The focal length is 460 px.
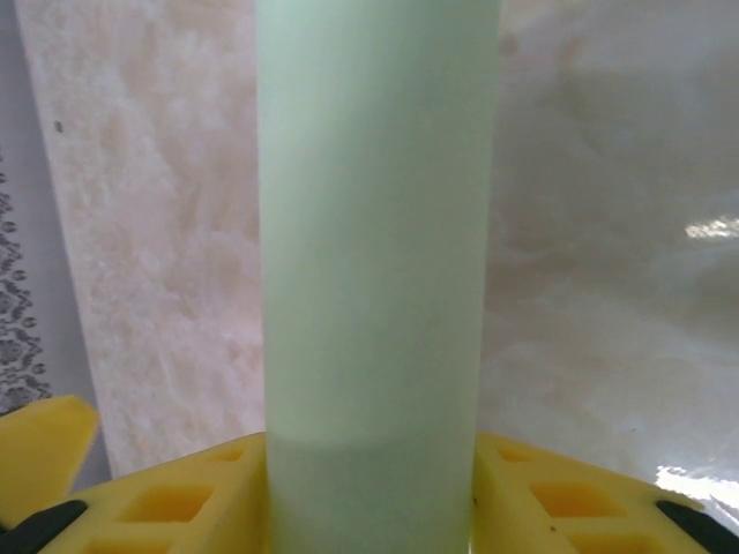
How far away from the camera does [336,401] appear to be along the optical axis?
2.75 inches

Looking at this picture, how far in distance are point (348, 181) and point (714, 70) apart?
99mm

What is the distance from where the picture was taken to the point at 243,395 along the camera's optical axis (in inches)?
11.21

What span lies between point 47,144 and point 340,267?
571mm

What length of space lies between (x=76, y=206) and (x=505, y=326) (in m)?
0.470

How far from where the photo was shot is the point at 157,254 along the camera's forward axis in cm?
33.8

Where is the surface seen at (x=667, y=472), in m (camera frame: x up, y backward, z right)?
(-0.053, -0.125, 0.083)

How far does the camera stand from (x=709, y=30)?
104 millimetres

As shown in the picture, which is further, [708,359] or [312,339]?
[708,359]

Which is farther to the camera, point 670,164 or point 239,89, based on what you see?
point 239,89

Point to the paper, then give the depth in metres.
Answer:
(375, 231), 0.066 metres

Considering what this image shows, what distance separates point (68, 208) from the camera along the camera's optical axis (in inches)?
18.88

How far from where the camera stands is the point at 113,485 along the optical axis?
0.223 feet

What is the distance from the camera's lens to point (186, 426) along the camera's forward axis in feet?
1.171

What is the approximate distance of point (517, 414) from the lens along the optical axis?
6.08 inches

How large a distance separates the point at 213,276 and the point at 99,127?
0.202m

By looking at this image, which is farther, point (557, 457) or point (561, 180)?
point (561, 180)

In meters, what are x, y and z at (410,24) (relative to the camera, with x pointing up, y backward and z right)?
(0.035, -0.062, 0.006)
